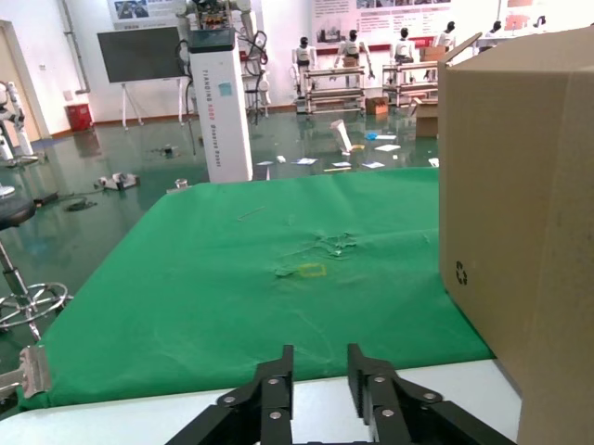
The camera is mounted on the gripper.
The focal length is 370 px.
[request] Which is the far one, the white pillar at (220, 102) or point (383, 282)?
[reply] white pillar at (220, 102)
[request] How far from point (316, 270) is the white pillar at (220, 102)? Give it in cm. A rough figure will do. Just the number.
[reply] 239
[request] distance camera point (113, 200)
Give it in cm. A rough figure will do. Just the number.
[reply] 310
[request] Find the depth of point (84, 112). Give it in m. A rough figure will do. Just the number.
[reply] 5.76
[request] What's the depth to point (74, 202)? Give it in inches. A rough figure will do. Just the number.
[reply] 121
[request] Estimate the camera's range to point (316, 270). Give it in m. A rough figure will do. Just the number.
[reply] 0.51
